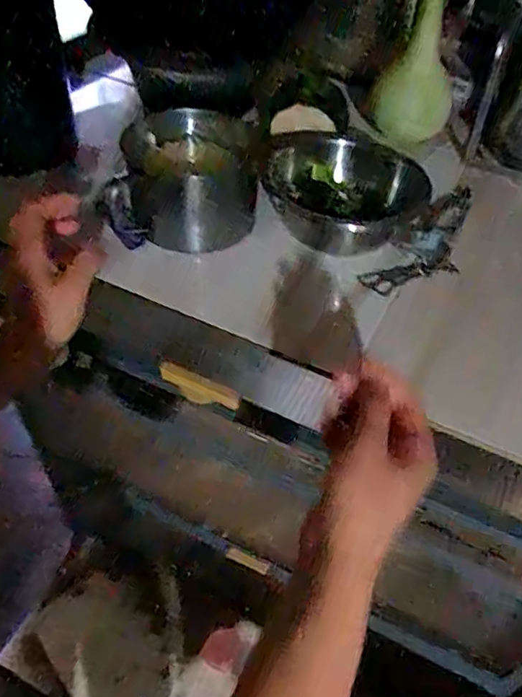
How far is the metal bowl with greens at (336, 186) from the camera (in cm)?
65.9
